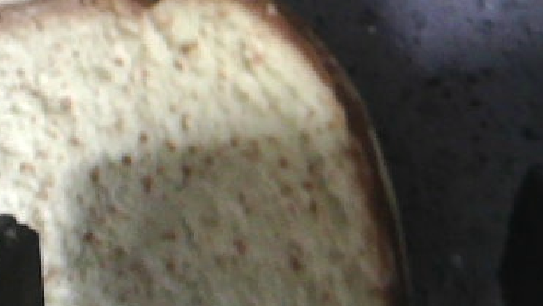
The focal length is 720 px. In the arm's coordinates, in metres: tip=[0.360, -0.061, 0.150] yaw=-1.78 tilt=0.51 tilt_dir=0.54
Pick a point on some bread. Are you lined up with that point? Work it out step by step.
Bread: pixel (185, 147)
Where the gripper would land: (295, 243)
Offset right in the image ≈ -0.021 m
Offset up in the image ≈ 0.017 m
Image right, in the arm's axes = (cos(yaw), sin(yaw)) = (cos(-1.78), sin(-1.78)) = (-0.208, -0.978)
Image up, in the arm's axes = (-sin(yaw), cos(yaw)) = (0.978, -0.208)
Move = offset right × image right + offset up × image up = -0.021 × (-0.208, -0.978) + 0.017 × (0.978, -0.208) = (0.021, 0.017) m
Target = tip + move = (0.360, -0.061) + (0.021, 0.017) = (0.381, -0.044) m
Distance to move = √(0.021² + 0.017²) = 0.027 m
Lined up (within 0.02 m)? 0.027 ≥ 0.02, so no
